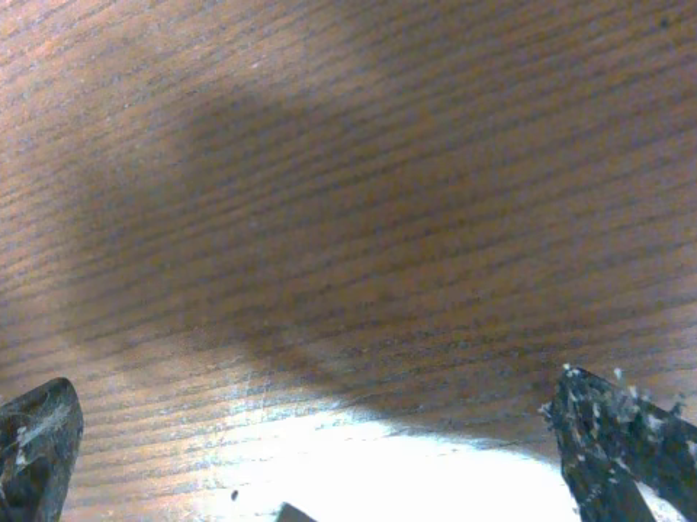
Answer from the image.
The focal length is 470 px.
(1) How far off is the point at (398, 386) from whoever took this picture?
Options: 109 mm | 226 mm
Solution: 109 mm
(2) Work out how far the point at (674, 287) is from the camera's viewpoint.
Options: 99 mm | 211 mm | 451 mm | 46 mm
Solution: 99 mm
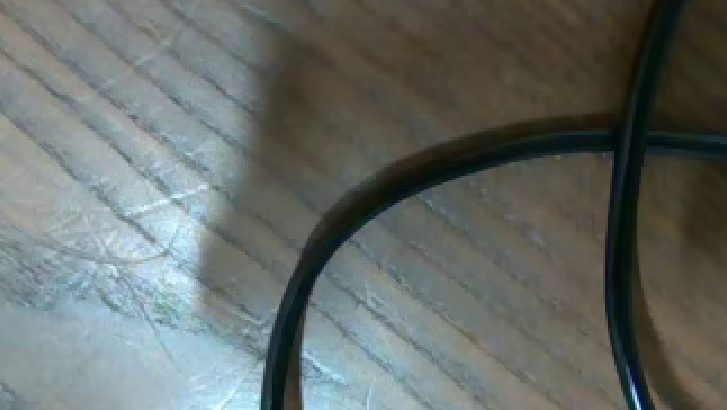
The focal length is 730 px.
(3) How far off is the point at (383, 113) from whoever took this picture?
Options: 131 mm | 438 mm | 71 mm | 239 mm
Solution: 131 mm
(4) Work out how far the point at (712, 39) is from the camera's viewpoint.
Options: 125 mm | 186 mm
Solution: 125 mm
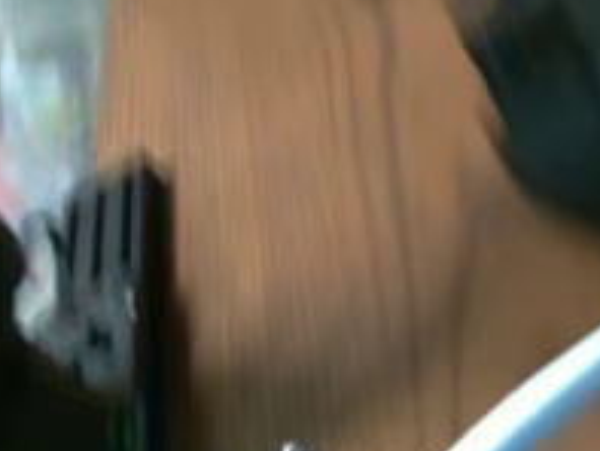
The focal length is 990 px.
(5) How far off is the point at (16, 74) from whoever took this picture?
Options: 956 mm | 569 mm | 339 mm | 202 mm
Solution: 956 mm
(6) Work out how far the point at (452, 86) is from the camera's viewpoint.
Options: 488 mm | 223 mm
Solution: 488 mm
